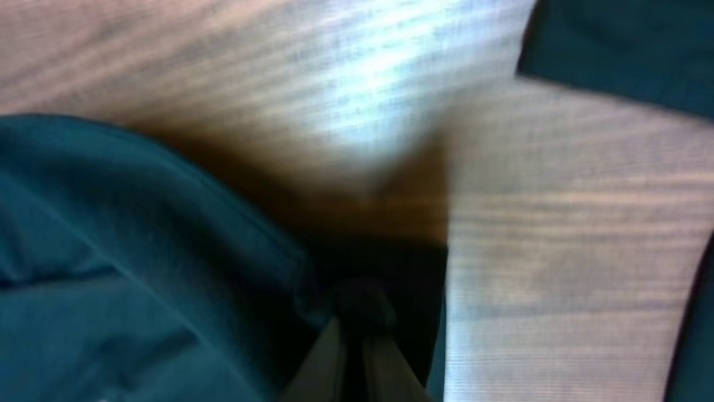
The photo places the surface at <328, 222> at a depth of 22 centimetres.
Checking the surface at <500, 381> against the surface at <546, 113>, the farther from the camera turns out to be the surface at <500, 381>.
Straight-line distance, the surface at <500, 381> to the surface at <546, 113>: 17 centimetres.
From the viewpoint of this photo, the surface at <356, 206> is 22 centimetres away.
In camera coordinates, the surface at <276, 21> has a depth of 19 centimetres.
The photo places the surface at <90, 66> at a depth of 22 centimetres.
